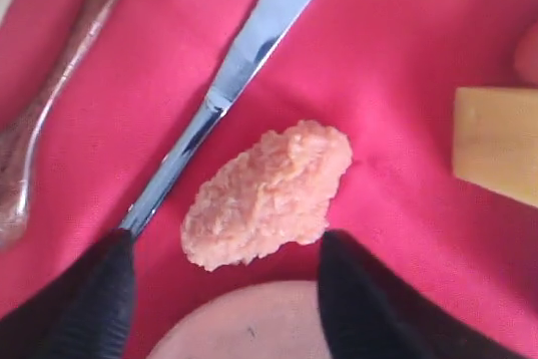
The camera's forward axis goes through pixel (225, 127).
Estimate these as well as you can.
Question: How many cm is the cheese wedge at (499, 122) from the camera along each axis? The axes are x right, y down, z forward; give signed x, y, z.
Answer: [8.7, -0.2, 15.8]

Question: Where would the orange crumbed morsel be in the camera's coordinate system (x right, y down, z forward)? Give x, y, z in cm.
Answer: [1.4, 2.6, 17.5]

